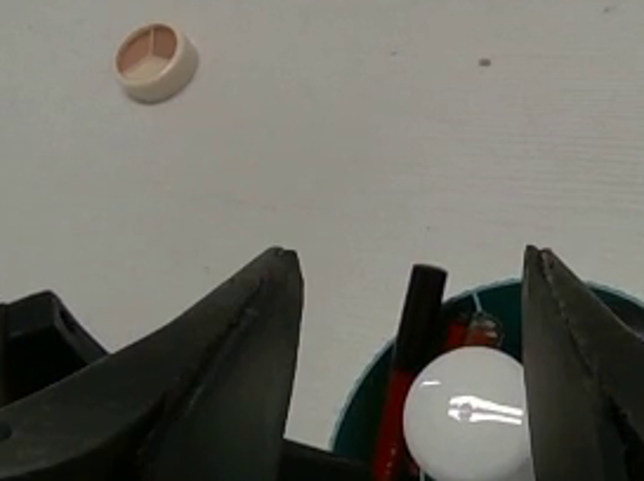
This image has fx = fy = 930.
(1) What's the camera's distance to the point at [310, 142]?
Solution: about 51.9cm
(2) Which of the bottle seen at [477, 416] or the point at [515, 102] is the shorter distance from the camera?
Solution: the bottle seen at [477, 416]
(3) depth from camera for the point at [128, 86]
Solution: about 56.8cm
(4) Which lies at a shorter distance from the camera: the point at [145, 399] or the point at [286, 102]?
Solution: the point at [145, 399]
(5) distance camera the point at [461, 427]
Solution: about 22.7cm
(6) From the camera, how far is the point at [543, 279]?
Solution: about 12.7cm
